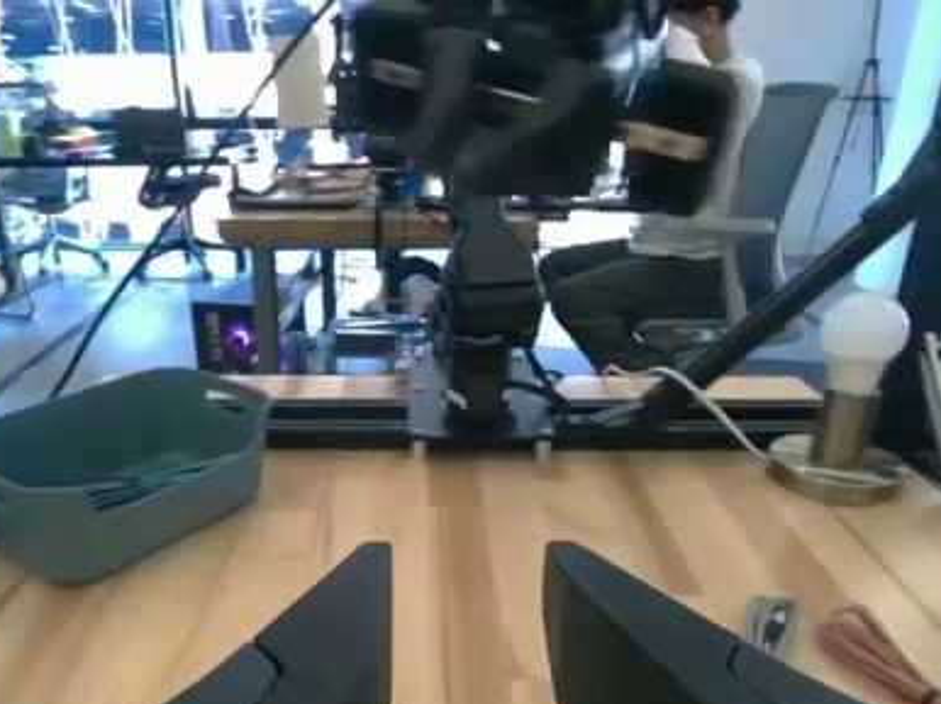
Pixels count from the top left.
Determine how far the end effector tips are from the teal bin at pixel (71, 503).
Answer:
426mm
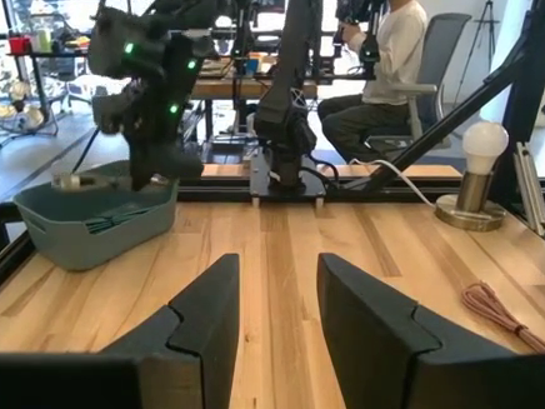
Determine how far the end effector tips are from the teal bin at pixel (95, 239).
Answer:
437mm
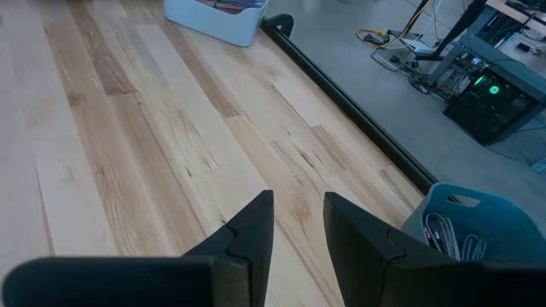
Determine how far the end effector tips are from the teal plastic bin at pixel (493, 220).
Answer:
380mm
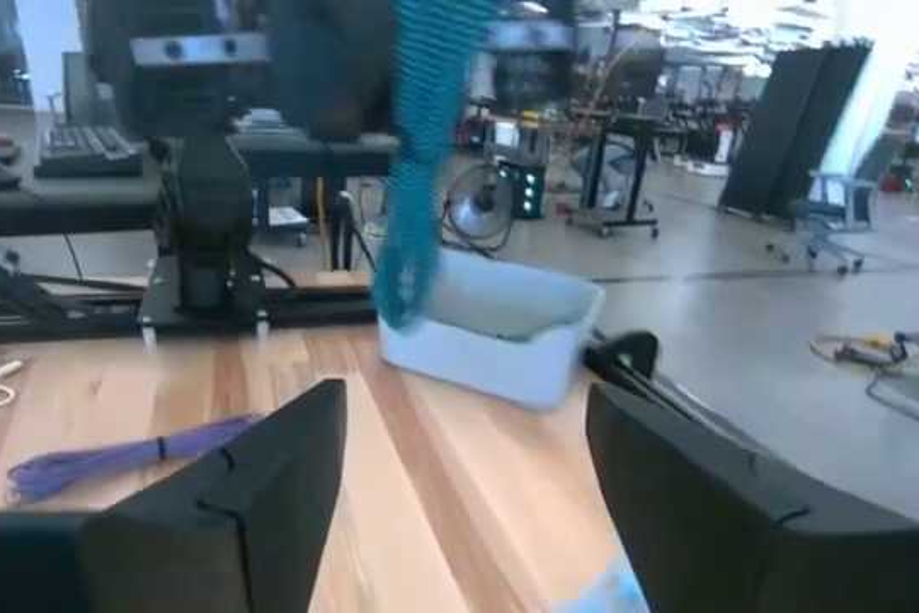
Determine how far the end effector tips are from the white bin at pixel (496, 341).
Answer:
367mm
